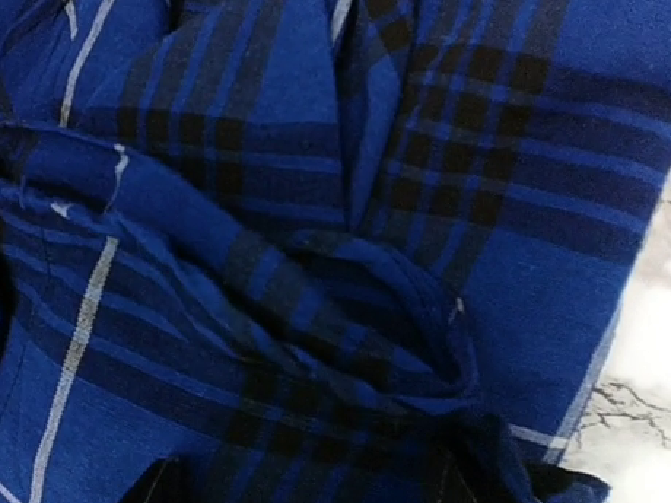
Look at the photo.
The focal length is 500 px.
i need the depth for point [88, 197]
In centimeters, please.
10 cm from the camera.
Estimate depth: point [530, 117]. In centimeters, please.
Point [530, 117] sits about 9 cm away.
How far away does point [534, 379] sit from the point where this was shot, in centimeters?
Depth: 10 cm.
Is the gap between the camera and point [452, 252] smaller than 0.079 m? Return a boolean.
False
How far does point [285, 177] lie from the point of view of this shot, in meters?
Depth: 0.10 m.
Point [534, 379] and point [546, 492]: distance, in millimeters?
It's about 28 mm.
